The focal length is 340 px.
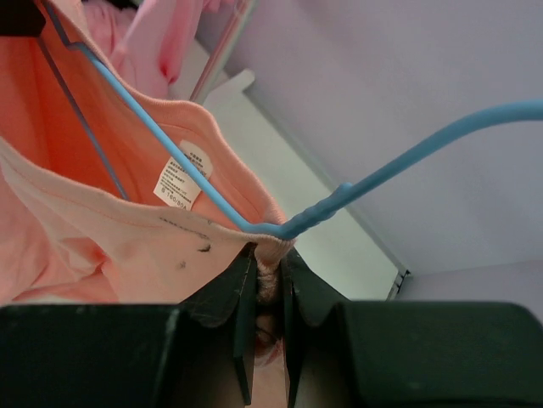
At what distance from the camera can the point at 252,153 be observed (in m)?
0.676

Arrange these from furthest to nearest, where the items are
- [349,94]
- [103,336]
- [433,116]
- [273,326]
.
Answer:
1. [349,94]
2. [433,116]
3. [273,326]
4. [103,336]

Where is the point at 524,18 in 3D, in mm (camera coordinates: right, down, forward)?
(326, -234, 422)

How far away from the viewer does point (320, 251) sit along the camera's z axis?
693 mm

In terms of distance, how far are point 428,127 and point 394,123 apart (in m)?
0.060

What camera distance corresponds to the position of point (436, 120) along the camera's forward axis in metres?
0.563

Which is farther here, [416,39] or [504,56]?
[416,39]

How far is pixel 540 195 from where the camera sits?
54.7cm

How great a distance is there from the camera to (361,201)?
0.771 m

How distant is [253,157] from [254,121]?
85mm

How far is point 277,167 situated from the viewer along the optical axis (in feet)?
2.291

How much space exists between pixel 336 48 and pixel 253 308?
572 millimetres

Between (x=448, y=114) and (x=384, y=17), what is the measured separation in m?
0.186

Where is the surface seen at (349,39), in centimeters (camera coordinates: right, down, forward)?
(13.5, -27.3, 55.6)

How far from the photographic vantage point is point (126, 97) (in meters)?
0.150

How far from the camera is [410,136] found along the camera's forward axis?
1.989ft

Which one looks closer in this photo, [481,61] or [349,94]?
[481,61]

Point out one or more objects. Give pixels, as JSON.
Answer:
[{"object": "white care label", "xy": [182, 174]}, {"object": "light-blue hanger", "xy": [170, 144]}]
